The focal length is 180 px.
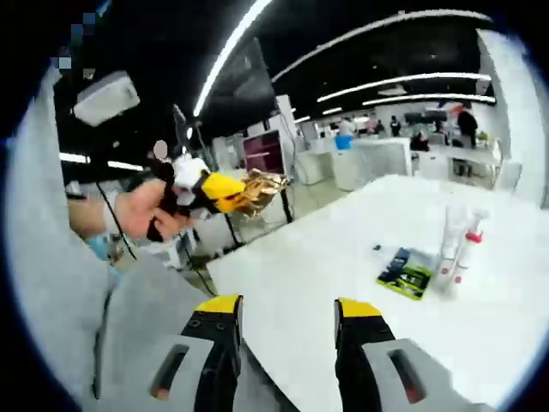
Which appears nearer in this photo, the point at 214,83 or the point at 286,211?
the point at 286,211

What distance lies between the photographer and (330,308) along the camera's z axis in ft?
1.008

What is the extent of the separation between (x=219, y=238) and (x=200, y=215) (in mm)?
1722

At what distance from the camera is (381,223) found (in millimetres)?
539

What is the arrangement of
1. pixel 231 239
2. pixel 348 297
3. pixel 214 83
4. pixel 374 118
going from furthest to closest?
pixel 374 118
pixel 214 83
pixel 231 239
pixel 348 297

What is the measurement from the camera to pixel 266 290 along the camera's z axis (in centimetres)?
39.1

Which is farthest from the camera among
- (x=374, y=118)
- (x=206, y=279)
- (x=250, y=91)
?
(x=374, y=118)

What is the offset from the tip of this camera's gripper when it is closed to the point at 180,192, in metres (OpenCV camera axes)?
(-0.146, -0.084, 0.077)

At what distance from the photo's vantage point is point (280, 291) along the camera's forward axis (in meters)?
0.380

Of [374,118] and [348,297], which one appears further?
[374,118]

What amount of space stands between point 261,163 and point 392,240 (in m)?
0.702

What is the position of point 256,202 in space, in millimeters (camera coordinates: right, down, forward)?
(-29, -11, 174)

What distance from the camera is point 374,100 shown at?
4.171 m

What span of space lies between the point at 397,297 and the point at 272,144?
29.56 inches

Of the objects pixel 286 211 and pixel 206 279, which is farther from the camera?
pixel 206 279

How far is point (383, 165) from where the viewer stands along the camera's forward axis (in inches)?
44.09

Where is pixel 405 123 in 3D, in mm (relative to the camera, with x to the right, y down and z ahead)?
(3418, -2622, 3872)

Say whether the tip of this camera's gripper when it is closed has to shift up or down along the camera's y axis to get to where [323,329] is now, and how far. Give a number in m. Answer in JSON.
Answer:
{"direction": "down", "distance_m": 0.144}

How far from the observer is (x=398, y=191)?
74.3 cm

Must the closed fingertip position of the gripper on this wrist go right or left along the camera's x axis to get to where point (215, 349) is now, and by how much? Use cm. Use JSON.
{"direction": "left", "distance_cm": 3.9}

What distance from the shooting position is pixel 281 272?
1.449 feet

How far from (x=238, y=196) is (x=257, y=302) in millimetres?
273

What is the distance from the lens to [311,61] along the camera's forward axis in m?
2.605

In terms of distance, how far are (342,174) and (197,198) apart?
3.041m

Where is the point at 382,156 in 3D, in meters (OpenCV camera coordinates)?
(0.669, -0.404, 1.089)

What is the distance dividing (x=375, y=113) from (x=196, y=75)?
4866 mm

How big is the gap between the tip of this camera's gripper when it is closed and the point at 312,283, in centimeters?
27.7
